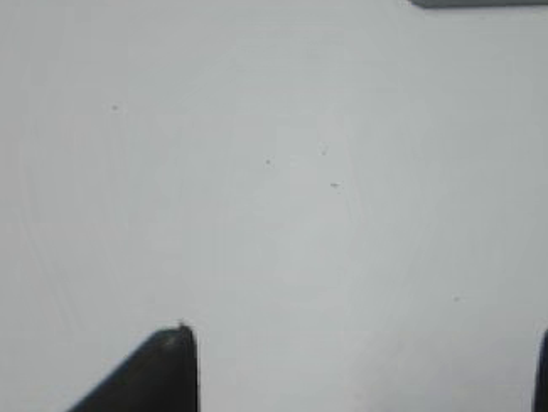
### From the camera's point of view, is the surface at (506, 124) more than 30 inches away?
no

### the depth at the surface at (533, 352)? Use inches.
about 11.9 inches

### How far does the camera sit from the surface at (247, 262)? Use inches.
about 13.0 inches

